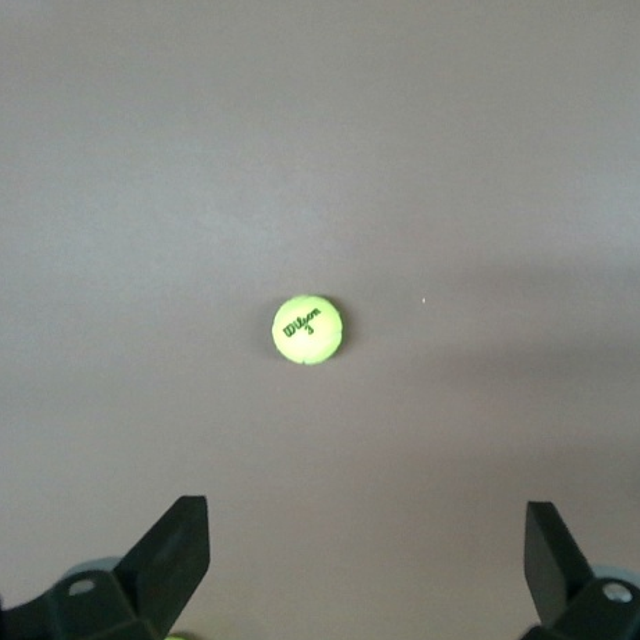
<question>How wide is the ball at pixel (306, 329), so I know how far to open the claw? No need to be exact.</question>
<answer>7cm</answer>
